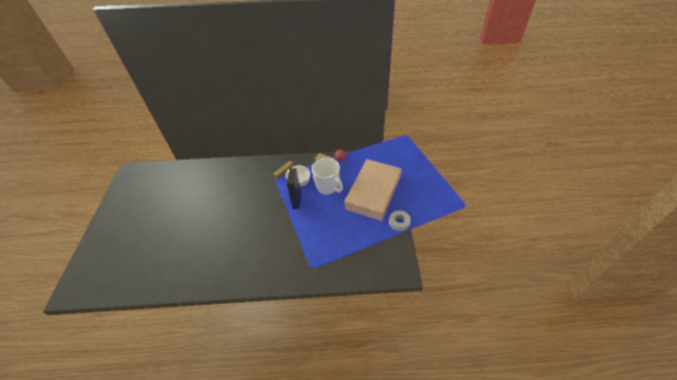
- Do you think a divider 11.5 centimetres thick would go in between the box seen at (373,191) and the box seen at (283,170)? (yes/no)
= yes
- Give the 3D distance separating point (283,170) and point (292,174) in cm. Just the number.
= 16.9
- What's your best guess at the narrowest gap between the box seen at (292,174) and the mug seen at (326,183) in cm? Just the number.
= 4.7
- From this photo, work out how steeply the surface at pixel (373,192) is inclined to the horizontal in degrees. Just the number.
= 0
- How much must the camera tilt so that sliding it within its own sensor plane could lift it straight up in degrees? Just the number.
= 50
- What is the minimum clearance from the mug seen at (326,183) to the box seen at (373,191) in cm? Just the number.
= 2.6
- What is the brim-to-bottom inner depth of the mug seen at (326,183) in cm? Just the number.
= 8.8
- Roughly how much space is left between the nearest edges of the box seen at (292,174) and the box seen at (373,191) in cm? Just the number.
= 14.6
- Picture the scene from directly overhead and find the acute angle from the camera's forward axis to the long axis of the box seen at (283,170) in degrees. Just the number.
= 43
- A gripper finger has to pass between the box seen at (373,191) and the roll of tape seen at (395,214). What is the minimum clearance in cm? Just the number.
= 2.1
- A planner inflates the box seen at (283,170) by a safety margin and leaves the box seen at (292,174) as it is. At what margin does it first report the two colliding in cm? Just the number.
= 9.2
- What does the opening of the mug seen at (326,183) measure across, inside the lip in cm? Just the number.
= 8.2
